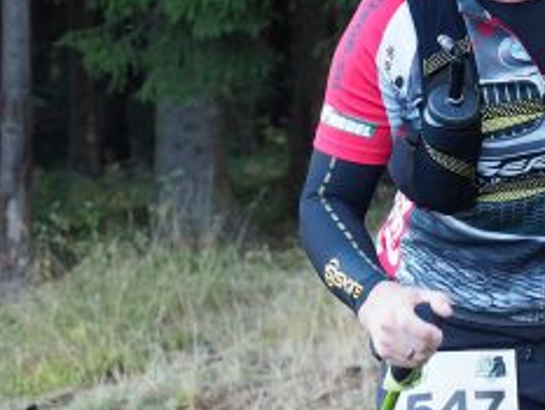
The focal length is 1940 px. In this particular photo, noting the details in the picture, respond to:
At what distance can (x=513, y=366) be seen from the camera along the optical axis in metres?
4.28

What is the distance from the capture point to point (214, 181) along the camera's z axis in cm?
1530

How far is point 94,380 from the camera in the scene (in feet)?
34.6

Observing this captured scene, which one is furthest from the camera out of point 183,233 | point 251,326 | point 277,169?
point 277,169

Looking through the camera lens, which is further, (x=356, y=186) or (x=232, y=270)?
(x=232, y=270)

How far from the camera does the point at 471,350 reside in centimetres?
431

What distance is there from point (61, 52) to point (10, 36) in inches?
525

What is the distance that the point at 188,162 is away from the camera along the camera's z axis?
50.2 ft

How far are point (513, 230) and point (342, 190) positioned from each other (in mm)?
383

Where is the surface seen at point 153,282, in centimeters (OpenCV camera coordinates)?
(-72, 47, 1169)

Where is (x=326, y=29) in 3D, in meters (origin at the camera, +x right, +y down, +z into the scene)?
(0.43, -1.42, 15.68)

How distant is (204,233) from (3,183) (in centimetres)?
197

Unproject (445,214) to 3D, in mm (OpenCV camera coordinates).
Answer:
(377, 20, 4229)

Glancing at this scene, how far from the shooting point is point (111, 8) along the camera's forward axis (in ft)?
46.1

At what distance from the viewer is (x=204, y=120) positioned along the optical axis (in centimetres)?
1536

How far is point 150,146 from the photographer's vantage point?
106 feet

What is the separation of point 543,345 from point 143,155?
2722 centimetres

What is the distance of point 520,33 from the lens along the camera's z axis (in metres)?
4.11

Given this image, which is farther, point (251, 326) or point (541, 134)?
point (251, 326)

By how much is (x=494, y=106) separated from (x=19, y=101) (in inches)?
449

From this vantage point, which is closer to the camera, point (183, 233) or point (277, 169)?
point (183, 233)

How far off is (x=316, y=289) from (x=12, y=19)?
15.3 ft

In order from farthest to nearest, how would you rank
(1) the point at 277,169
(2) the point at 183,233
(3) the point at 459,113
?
(1) the point at 277,169, (2) the point at 183,233, (3) the point at 459,113
